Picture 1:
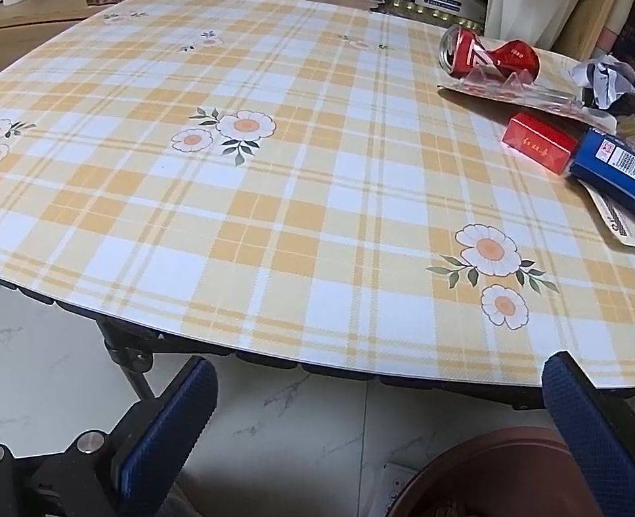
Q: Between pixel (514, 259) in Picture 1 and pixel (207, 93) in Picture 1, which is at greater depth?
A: pixel (207, 93) in Picture 1
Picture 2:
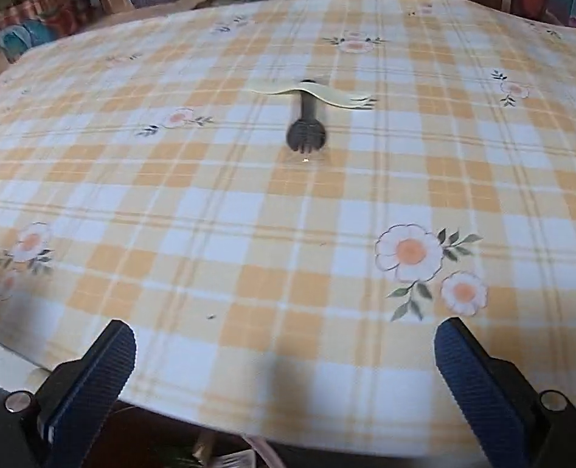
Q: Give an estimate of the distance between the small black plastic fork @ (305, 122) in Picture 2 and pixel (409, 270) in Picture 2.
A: 149 millimetres or so.
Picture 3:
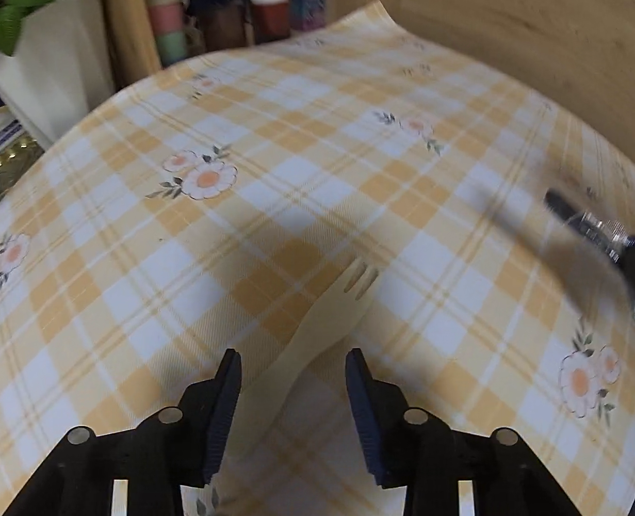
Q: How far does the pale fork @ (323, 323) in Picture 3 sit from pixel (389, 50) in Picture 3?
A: Close to 436 millimetres.
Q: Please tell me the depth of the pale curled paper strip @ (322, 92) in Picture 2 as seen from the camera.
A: 311 millimetres, roughly.
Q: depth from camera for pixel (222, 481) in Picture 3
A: About 102 millimetres.
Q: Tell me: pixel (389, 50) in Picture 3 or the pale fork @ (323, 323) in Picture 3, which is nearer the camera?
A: Should be the pale fork @ (323, 323) in Picture 3.
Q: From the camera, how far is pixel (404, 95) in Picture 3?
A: 293 millimetres.
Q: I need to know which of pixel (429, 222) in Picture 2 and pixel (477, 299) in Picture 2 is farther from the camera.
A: Pixel (429, 222) in Picture 2 lies farther out.
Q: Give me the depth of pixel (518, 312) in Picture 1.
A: Its depth is about 180 millimetres.
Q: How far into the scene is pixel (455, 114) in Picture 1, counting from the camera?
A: 316 millimetres or so.
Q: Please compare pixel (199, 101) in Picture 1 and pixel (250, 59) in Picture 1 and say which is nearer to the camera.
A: Pixel (199, 101) in Picture 1 is nearer the lens.
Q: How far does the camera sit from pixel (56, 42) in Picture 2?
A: Close to 575 millimetres.
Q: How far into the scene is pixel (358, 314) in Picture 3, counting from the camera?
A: The camera is 151 millimetres from pixel (358, 314) in Picture 3.
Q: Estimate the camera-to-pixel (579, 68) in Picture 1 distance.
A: Estimated at 324 millimetres.
